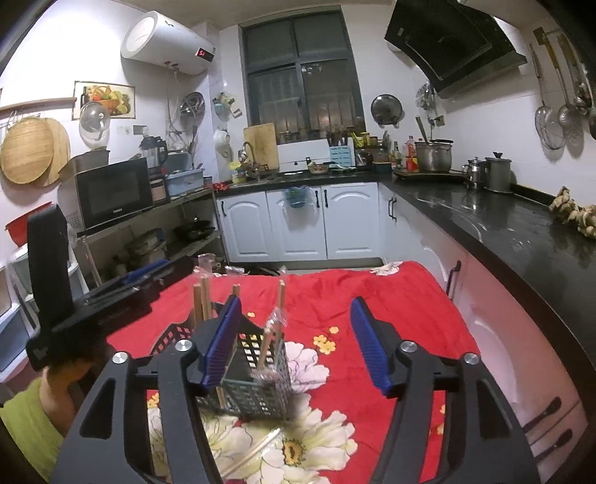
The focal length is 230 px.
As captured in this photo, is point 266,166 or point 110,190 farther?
point 266,166

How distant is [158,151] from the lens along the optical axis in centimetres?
114.0

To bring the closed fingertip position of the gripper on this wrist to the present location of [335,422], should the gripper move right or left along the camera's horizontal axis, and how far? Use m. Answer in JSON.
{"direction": "right", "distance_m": 0.049}

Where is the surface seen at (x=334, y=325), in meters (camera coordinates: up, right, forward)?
(-0.152, 0.072, 0.408)

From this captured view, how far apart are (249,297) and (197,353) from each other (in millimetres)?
481

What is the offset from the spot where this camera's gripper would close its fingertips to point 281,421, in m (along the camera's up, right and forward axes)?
(-0.199, -0.021, 0.107)

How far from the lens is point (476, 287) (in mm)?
337

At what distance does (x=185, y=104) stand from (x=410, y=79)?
2.06 m

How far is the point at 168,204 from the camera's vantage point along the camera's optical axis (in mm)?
1204

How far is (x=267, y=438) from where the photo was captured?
0.701 ft

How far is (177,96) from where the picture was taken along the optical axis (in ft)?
5.06

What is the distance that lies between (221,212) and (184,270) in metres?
1.68

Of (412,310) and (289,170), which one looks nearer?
(412,310)

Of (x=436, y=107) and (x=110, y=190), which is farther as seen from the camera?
(x=436, y=107)

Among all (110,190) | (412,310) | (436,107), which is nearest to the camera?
(412,310)

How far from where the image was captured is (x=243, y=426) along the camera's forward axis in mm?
231

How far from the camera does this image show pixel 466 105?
87.5 centimetres

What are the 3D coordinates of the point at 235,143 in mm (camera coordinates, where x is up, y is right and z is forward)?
(1003, -601, 2063)

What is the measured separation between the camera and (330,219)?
5.391 ft

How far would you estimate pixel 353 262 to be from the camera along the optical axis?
1743mm

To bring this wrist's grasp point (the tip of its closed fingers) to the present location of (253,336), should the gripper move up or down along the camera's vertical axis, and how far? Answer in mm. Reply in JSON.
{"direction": "down", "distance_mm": 83}

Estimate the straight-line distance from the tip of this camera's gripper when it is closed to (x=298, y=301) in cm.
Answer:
38.4

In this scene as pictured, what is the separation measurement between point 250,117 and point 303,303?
2142 millimetres

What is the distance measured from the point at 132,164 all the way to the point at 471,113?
5.936 ft

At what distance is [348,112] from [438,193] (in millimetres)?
1580

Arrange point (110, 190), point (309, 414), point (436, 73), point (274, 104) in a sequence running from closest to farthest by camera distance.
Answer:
point (309, 414) → point (110, 190) → point (436, 73) → point (274, 104)

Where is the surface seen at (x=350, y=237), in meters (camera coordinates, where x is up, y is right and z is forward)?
(0.051, 0.404, 1.668)
